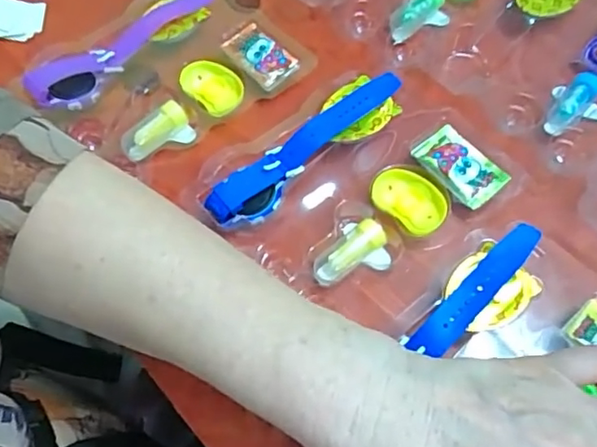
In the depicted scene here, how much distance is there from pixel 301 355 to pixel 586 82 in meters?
0.276

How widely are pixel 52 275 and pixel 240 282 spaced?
7.8cm

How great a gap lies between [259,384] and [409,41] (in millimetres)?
278

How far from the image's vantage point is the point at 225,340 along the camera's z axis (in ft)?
0.742

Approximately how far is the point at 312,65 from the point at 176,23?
102mm

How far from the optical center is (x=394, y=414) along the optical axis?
22.1 cm

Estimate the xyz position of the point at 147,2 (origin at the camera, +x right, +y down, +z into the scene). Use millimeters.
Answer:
(-108, -157, 413)

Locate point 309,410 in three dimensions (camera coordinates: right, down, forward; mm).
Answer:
(4, 71, 219)

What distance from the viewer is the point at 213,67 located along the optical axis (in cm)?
39.7

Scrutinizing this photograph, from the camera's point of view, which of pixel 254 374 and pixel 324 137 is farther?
pixel 324 137

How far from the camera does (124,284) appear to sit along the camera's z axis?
0.764ft

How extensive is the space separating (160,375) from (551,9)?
0.356 metres

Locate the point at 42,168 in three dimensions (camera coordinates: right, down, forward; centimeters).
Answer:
(-10.7, -2.3, 24.1)

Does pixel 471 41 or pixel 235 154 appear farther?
pixel 471 41

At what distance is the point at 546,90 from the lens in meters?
0.382

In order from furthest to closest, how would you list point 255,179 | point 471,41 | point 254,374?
point 471,41
point 255,179
point 254,374

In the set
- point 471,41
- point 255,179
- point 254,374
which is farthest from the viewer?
point 471,41

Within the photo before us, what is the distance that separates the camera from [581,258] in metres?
0.347

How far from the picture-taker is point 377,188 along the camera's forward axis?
350 millimetres

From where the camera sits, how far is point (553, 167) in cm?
35.7

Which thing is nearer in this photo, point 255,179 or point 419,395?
point 419,395

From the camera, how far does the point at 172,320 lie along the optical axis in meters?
0.231

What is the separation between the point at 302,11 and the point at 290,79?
0.072 m
